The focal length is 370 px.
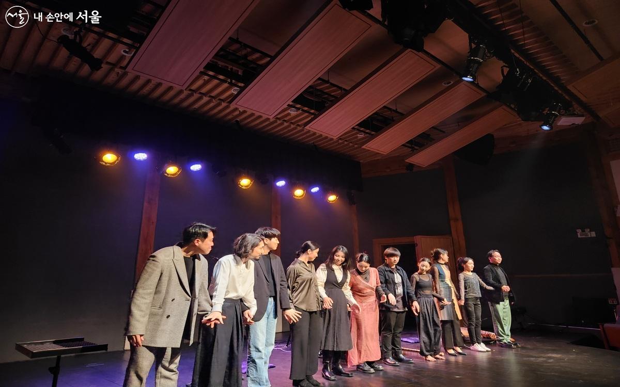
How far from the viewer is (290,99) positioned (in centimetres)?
517

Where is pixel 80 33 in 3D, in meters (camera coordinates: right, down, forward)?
(-2.60, -1.82, 4.18)

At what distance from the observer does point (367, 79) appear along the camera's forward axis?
5047 millimetres

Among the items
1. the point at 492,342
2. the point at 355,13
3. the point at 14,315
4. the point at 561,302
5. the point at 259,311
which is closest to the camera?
the point at 259,311

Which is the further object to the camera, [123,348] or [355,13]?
[123,348]

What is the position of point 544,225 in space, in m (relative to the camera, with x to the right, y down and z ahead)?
(4.70, 0.65, 7.38)

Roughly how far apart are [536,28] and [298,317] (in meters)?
4.42

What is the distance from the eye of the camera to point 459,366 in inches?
166

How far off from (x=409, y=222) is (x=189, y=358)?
560cm

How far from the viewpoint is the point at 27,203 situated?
514cm

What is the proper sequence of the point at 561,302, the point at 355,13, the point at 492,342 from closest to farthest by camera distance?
the point at 355,13 → the point at 492,342 → the point at 561,302

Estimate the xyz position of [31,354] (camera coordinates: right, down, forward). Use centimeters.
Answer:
(-156, 91, 206)

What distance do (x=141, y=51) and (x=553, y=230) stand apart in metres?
7.77

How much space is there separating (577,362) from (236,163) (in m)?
5.65

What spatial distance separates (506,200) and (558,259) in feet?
4.80

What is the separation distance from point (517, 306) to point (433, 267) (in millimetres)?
3337

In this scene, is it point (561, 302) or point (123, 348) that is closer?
point (123, 348)

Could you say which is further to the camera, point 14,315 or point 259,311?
point 14,315

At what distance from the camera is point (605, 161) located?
7.07 m

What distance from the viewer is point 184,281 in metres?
2.64

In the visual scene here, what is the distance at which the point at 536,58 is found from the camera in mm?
5133

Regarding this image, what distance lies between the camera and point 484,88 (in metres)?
6.28

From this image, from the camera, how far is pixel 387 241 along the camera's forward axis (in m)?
8.57
